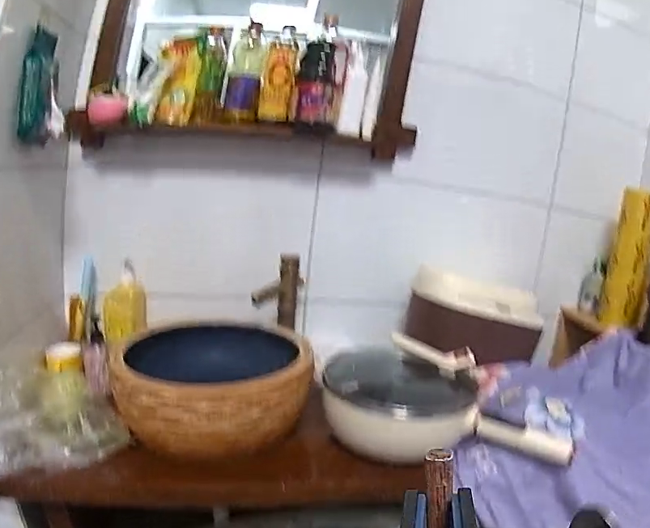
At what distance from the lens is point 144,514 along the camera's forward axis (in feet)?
2.737

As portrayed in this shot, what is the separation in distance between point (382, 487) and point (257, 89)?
0.795 m

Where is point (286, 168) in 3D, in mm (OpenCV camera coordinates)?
(-90, -215, 1104)

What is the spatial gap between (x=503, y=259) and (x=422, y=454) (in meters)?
0.622

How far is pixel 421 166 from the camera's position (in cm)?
114.0

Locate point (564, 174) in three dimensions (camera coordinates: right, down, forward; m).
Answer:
(0.606, -0.260, 1.185)

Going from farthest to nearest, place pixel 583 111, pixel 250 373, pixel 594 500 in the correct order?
pixel 583 111, pixel 250 373, pixel 594 500

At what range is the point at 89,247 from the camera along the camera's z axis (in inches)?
42.04

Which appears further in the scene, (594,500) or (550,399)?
(550,399)

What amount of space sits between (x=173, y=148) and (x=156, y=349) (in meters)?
0.435

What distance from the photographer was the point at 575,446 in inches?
27.83

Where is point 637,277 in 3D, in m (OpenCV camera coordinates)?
(0.751, 0.004, 1.042)

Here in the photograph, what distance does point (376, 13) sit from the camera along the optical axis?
1.068 m

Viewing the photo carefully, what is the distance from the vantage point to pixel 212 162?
108.0 centimetres

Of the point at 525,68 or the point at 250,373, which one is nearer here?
the point at 250,373

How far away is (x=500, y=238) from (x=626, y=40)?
0.717 metres

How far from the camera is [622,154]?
1.192 meters

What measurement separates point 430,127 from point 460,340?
50.8 cm

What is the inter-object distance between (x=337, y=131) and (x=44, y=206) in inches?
24.88

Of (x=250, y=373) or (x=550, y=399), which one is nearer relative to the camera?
(x=550, y=399)

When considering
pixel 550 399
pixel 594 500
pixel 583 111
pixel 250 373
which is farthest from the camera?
pixel 583 111

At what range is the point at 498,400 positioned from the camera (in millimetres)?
838

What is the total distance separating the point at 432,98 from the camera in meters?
1.113
